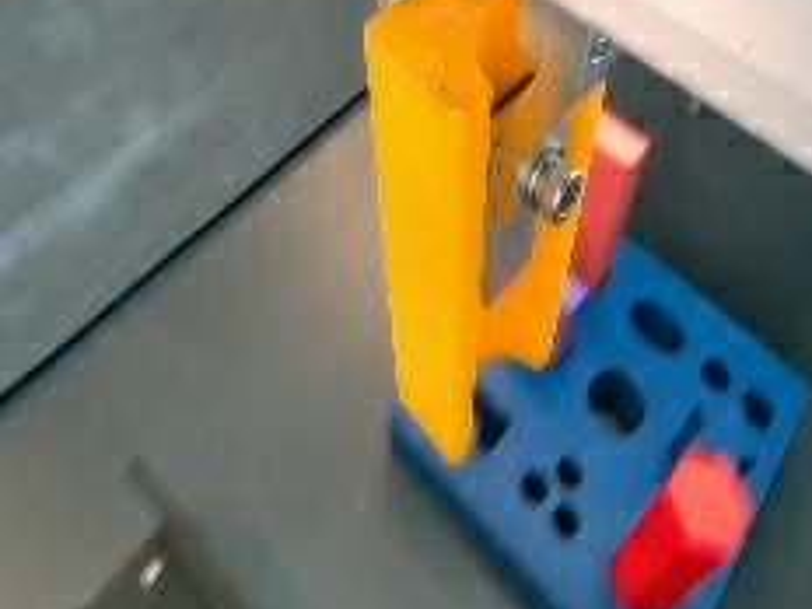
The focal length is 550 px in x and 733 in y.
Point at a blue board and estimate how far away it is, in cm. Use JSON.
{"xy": [568, 456], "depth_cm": 38.6}
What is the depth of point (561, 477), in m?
0.40
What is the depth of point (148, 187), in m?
0.50
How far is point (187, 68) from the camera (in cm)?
52.0
